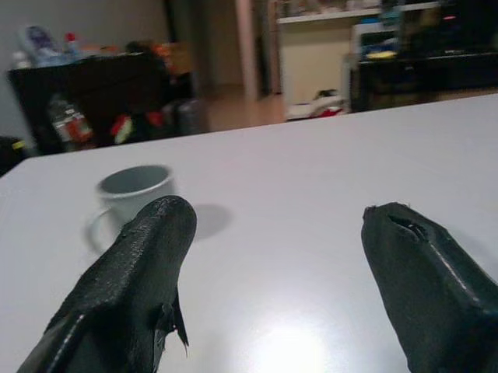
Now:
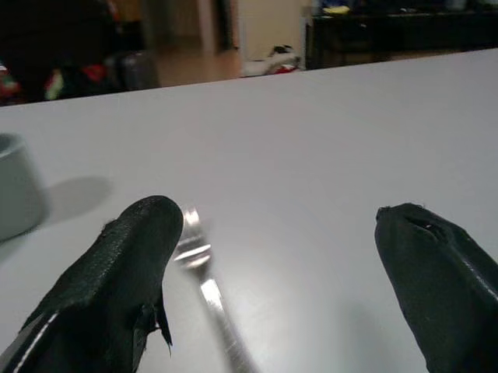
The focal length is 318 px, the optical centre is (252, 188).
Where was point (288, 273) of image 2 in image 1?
hidden
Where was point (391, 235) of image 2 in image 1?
on the gripper
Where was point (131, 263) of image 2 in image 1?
on the gripper
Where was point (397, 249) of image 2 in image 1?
on the gripper
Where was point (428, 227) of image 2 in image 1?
on the gripper
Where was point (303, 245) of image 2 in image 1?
hidden
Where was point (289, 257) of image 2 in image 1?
hidden
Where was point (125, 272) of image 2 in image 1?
on the gripper
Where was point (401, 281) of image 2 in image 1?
on the gripper
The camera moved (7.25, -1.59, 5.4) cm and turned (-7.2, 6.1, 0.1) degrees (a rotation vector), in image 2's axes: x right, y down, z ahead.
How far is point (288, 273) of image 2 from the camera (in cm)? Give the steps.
Match in image 1: hidden, so can't triangulate
Depth by eye ≈ 22.3 cm
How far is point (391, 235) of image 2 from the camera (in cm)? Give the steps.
Match in image 1: it moves with the camera, so can't triangulate
Depth by eye ≈ 9.2 cm
